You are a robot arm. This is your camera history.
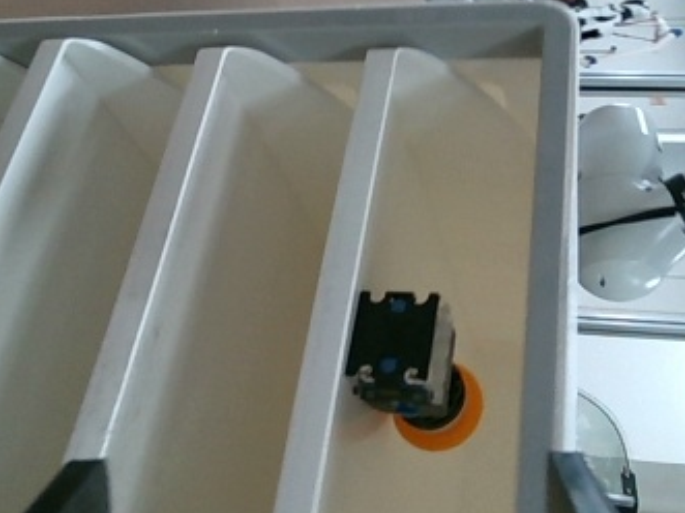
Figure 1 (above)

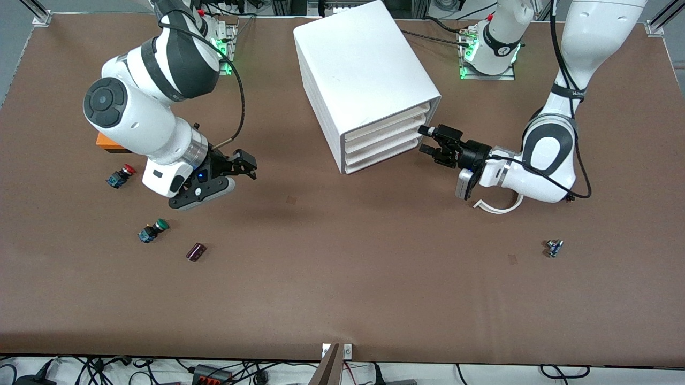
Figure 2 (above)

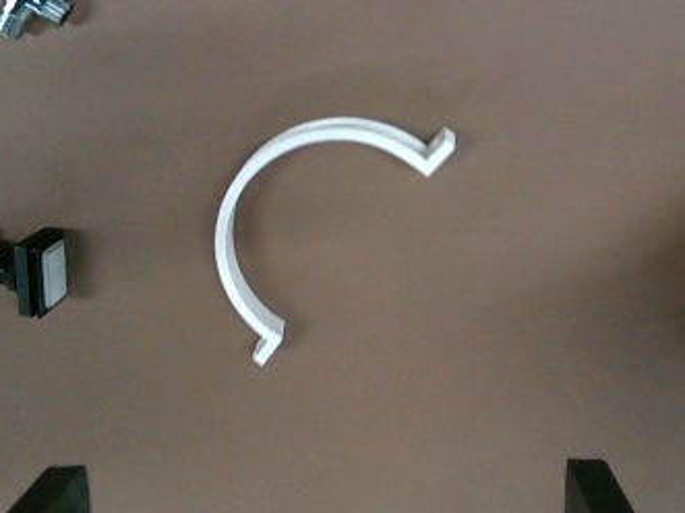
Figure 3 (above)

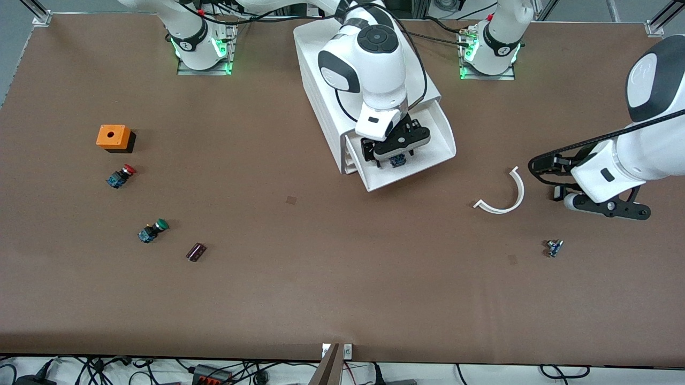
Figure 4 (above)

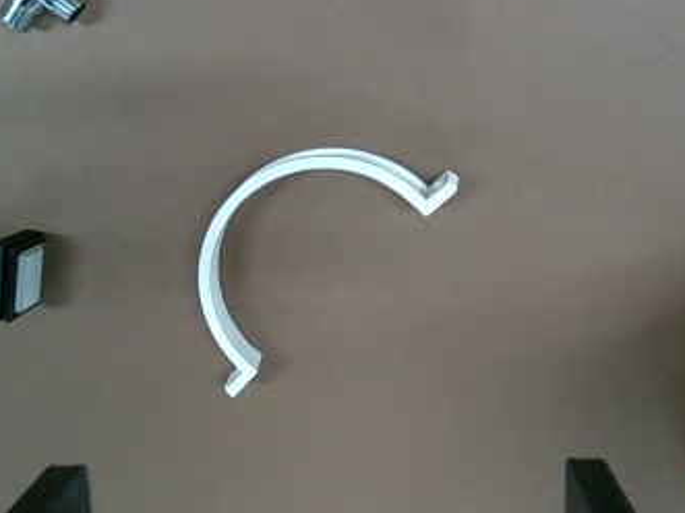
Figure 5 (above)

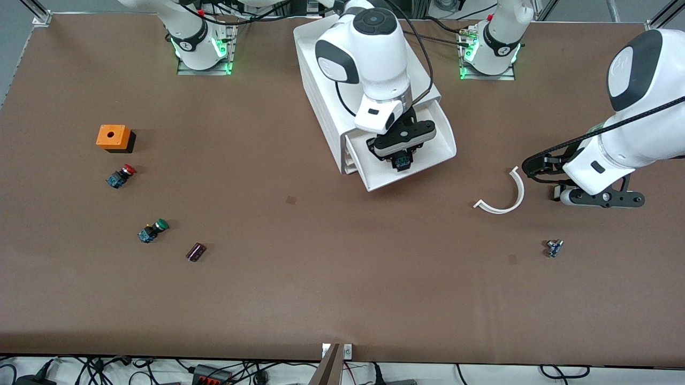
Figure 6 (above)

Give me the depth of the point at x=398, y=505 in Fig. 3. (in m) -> roughly 0.615 m
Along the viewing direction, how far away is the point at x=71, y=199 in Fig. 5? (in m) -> roughly 0.507 m
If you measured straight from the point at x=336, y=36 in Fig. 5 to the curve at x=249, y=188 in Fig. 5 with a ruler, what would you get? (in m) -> roughly 0.105 m
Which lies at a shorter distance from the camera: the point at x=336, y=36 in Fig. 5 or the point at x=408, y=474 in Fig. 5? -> the point at x=336, y=36 in Fig. 5
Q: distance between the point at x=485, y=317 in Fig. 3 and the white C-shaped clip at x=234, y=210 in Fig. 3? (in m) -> roughly 0.183 m
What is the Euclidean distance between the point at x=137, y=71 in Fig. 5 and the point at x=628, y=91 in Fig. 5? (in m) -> roughly 0.292 m
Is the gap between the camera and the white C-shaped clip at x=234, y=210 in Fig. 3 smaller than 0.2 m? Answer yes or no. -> no
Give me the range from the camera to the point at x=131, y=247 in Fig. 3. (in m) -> roughly 0.538 m
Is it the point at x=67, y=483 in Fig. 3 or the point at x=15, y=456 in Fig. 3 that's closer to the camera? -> the point at x=67, y=483 in Fig. 3
